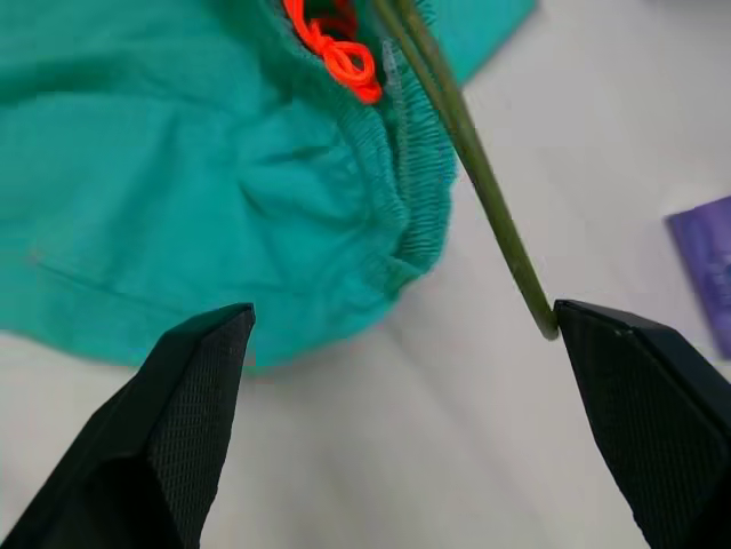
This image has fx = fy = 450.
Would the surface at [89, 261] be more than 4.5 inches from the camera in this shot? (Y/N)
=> Y
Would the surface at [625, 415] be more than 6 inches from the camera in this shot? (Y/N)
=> N
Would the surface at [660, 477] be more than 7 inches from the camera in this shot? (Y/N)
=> N
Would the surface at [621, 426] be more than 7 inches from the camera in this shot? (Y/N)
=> N
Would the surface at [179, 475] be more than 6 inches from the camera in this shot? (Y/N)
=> N
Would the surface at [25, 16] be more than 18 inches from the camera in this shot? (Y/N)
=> N
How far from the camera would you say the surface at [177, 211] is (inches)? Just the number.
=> 8.0
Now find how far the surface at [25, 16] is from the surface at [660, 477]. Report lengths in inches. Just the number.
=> 10.4
